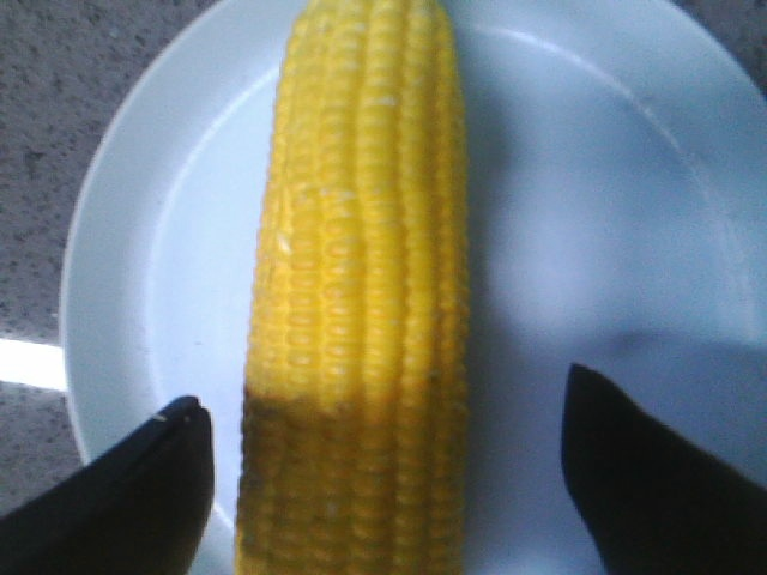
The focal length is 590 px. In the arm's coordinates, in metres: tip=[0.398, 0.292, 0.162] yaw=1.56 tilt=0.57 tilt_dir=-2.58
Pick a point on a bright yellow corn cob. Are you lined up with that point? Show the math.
Bright yellow corn cob: at (355, 422)
Spot straight below the gripper: (394, 435)
Gap right in the picture ~ -0.004 m
Gap up in the picture ~ 0.004 m
Picture right, in the arm's axes = (cos(yaw), sin(yaw)) = (cos(1.56), sin(1.56)) = (0.011, 1.000)
Picture up, in the arm's axes = (-sin(yaw), cos(yaw)) = (-1.000, 0.011)
Move = gap right * picture right + gap up * picture up = -0.004 * (0.011, 1.000) + 0.004 * (-1.000, 0.011) = (-0.004, -0.004) m
New position = tip + move = (0.398, 0.292) + (-0.004, -0.004) = (0.394, 0.288) m
Length of the move = sqrt((-0.004)**2 + (-0.004)**2) = 0.006 m
Lined up (within 0.02 m)? 0.006 < 0.02, so yes
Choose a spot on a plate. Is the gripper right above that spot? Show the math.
Plate: at (618, 128)
Spot straight below the gripper: (394, 435)
Gap right in the picture ~ 0.046 m
Gap up in the picture ~ 0.067 m
Picture right, in the arm's axes = (cos(yaw), sin(yaw)) = (cos(1.56), sin(1.56)) = (0.011, 1.000)
Picture up, in the arm's axes = (-sin(yaw), cos(yaw)) = (-1.000, 0.011)
Move = gap right * picture right + gap up * picture up = 0.046 * (0.011, 1.000) + 0.067 * (-1.000, 0.011) = (-0.066, 0.047) m
New position = tip + move = (0.398, 0.292) + (-0.066, 0.047) = (0.332, 0.339) m
Length of the move = sqrt((-0.066)**2 + 0.047**2) = 0.081 m
Lined up (within 0.02 m)? 0.081 >= 0.02, so no
